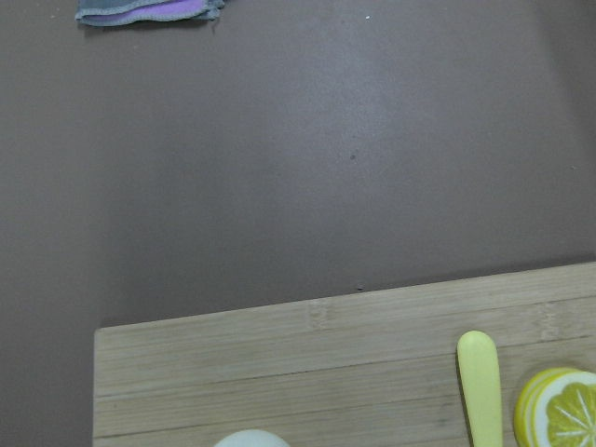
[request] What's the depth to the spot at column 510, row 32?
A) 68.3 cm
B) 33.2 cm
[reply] B) 33.2 cm
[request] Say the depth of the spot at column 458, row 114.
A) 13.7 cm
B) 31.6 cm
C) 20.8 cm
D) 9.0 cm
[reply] B) 31.6 cm
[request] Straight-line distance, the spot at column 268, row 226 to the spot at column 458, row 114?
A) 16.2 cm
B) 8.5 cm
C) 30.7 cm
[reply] A) 16.2 cm
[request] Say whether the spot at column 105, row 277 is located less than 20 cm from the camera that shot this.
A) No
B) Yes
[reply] A) No
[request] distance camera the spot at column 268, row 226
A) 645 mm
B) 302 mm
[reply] B) 302 mm
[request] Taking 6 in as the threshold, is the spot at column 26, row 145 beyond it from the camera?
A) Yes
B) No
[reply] A) Yes
